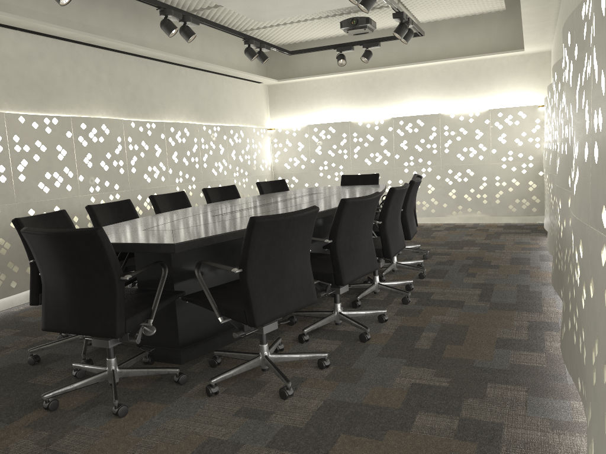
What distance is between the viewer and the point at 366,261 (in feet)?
9.38

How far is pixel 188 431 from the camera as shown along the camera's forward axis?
6.30 feet

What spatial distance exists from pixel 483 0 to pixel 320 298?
12.8 ft

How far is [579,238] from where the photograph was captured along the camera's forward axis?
56.9 inches

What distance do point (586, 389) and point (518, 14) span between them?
19.1 feet

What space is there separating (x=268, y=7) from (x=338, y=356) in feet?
9.47

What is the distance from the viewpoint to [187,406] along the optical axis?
212 centimetres

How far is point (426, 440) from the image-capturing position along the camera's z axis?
1764 mm

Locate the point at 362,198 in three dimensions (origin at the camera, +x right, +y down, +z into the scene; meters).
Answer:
(0.30, -0.15, 2.69)

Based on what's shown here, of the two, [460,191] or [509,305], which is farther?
[460,191]

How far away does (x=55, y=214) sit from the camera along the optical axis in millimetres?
2901

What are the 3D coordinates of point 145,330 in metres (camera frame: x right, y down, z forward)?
(-0.69, 0.46, 2.31)

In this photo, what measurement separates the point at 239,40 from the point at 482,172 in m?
3.53

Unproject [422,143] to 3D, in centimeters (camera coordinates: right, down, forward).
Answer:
(152, -107, 670)

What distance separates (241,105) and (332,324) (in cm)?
452

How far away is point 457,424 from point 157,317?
4.84 ft

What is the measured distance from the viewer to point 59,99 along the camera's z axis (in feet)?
13.9

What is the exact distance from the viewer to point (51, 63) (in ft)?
13.7

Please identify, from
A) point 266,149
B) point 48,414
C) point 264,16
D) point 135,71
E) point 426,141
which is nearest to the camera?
point 48,414

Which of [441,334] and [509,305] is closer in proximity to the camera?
[441,334]

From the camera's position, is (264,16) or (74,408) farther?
(264,16)

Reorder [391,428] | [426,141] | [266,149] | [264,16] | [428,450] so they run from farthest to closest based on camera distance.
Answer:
1. [266,149]
2. [426,141]
3. [264,16]
4. [391,428]
5. [428,450]

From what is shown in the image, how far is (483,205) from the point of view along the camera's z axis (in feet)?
21.4
